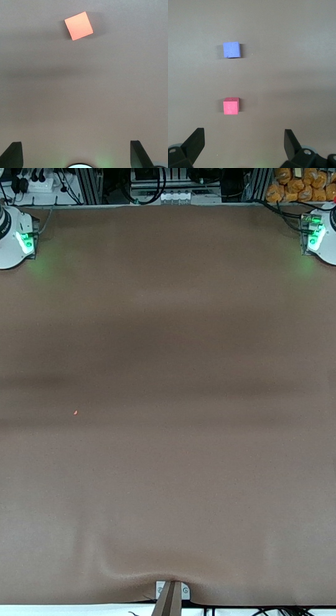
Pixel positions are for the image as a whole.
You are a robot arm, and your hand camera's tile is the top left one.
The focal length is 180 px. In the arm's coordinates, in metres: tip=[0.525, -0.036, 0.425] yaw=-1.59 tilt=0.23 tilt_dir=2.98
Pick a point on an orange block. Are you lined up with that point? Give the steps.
Orange block: at (78, 25)
Spot straight below the gripper: (88, 49)
Error right in the picture ≈ -0.023 m
Error up in the picture ≈ 0.074 m
Picture right, in the arm's axes = (cos(yaw), sin(yaw)) = (cos(-1.59), sin(-1.59)) = (-0.019, -1.000)
Picture up, in the arm's axes = (-sin(yaw), cos(yaw)) = (1.000, -0.019)
Move = error right × picture right + error up × picture up = -0.023 × (-0.019, -1.000) + 0.074 × (1.000, -0.019) = (0.074, 0.022) m
Target = tip + move = (0.525, -0.036) + (0.074, 0.022) = (0.599, -0.014) m
Distance to move = √(0.074² + 0.022²) = 0.077 m
Lined up (within 0.02 m)? 0.077 ≥ 0.02, so no
